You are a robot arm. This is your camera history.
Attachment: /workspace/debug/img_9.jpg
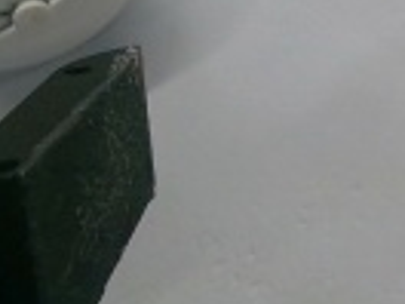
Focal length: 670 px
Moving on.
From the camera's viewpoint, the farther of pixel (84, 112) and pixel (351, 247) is pixel (351, 247).
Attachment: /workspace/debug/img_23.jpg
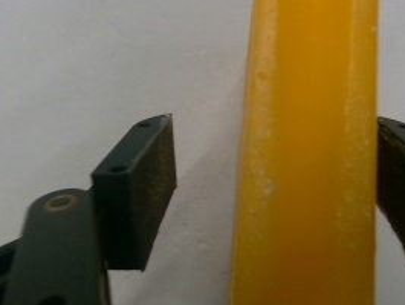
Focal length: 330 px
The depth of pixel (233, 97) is 14.1 centimetres.
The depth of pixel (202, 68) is 14.5 centimetres.
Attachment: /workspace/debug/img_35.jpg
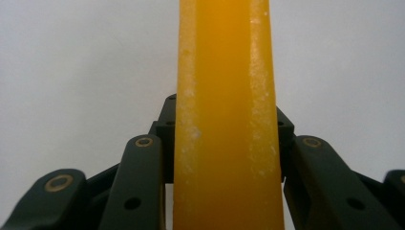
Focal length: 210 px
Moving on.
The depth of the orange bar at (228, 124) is 7.4 centimetres.
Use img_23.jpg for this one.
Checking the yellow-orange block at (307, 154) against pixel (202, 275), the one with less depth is the yellow-orange block at (307, 154).
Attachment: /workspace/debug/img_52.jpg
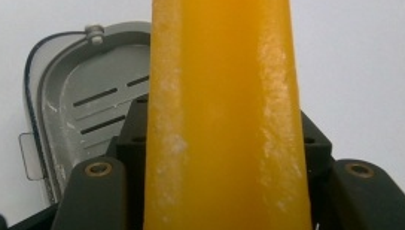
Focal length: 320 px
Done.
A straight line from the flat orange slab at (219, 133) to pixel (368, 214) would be 3.4 centimetres long.
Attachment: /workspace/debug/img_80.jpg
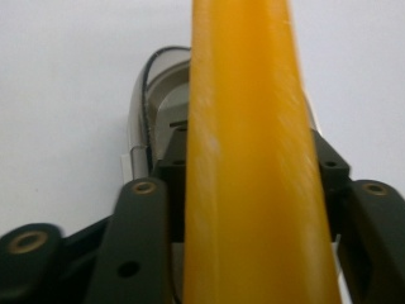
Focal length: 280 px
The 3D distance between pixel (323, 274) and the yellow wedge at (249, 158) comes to 3.4 centimetres.
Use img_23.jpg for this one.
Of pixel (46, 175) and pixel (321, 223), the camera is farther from pixel (46, 175).
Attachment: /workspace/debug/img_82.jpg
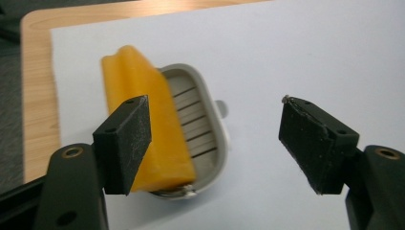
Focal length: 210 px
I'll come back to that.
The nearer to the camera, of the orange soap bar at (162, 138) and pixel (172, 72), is the orange soap bar at (162, 138).
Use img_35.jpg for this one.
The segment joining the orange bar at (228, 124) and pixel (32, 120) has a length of 12.6 centimetres.
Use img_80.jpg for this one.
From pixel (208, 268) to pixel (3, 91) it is 16.6 centimetres.
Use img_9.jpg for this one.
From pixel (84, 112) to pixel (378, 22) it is 15.5 centimetres.
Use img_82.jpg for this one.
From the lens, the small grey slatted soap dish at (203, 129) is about 20.1 centimetres away.
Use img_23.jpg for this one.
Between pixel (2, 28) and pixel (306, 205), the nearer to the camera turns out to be pixel (306, 205).
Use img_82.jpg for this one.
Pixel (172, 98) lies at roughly 21.0 centimetres from the camera.
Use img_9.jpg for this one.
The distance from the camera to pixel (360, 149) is 20.4 centimetres.
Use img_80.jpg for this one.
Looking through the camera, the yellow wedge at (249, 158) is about 7.2 centimetres away.
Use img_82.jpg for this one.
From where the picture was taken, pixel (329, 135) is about 7.6 centimetres away.
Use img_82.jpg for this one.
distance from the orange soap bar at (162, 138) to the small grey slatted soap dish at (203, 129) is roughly 5.4 centimetres
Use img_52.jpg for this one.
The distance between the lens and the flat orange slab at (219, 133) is 7.4 centimetres.
